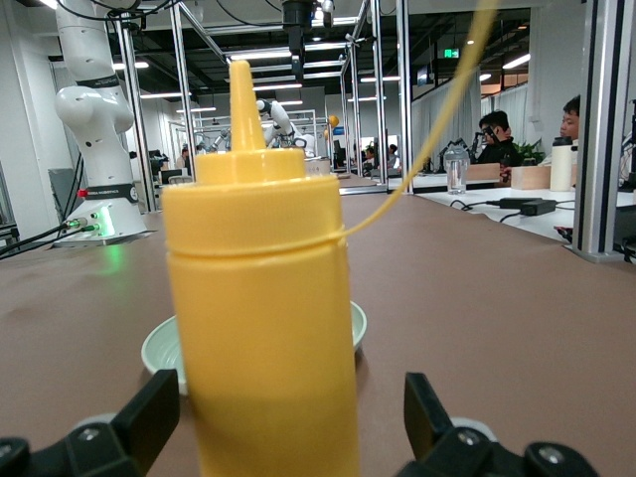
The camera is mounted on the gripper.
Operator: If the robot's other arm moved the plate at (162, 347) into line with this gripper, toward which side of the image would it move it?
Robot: Right
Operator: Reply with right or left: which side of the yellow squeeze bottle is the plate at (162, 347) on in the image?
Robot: Left
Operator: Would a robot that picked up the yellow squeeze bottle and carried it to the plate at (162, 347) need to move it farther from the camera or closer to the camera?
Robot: Farther
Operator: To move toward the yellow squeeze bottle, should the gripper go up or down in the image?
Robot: Up
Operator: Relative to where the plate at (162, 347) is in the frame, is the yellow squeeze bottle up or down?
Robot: Up
